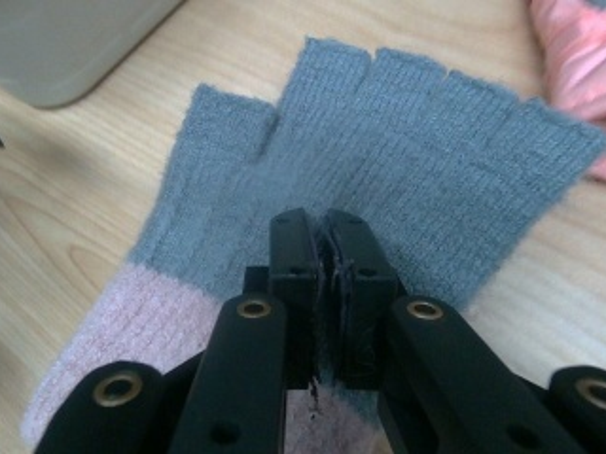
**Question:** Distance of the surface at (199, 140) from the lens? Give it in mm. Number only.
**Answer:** 113

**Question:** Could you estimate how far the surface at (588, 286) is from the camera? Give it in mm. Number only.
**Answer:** 166

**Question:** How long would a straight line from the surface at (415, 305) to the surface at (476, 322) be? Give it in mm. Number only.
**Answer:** 103

